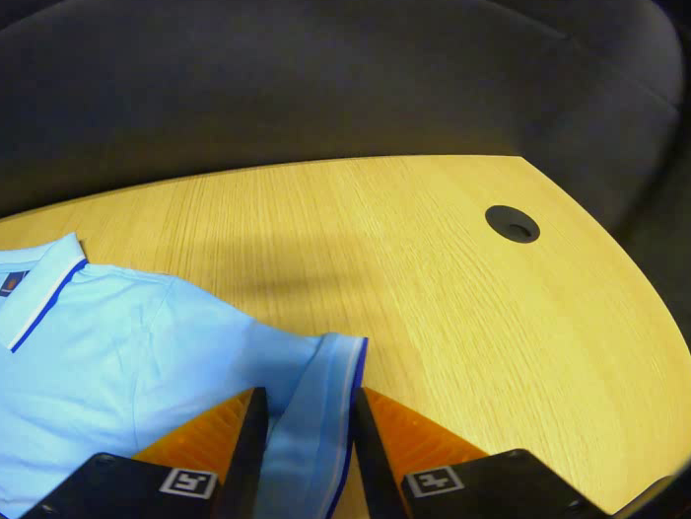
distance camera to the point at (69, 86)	14 cm
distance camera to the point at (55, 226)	21 cm
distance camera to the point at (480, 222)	25 cm
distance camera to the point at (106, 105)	17 cm
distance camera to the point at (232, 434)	10 cm
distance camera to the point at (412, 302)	19 cm
